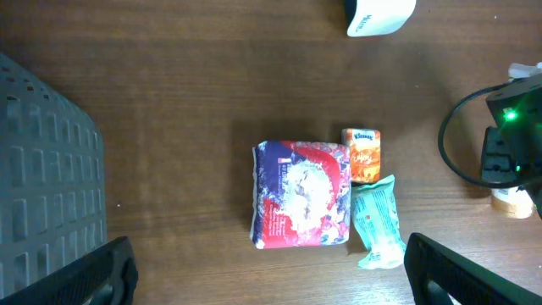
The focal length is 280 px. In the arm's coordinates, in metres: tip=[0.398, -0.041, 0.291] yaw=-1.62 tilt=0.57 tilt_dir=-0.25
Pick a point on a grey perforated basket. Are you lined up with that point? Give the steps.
Grey perforated basket: at (53, 228)
Where the gripper would land: (244, 198)
Gap right in the image ≈ -0.166 m
Gap up in the image ≈ -0.017 m
Image right, in the arm's axes = (cos(yaw), sin(yaw)) = (cos(-1.62), sin(-1.62)) = (-0.049, -0.999)
Image up, in the arm's axes = (-sin(yaw), cos(yaw)) = (0.999, -0.049)
Move = gap right × image right + gap up × image up = -0.166 × (-0.049, -0.999) + (-0.017) × (0.999, -0.049) = (-0.009, 0.167) m
New position = tip + move = (0.398, -0.041) + (-0.009, 0.167) = (0.389, 0.126) m
Length of the move = √((-0.009)² + 0.167²) = 0.167 m
Lined up (within 0.02 m)? 0.167 ≥ 0.02, so no
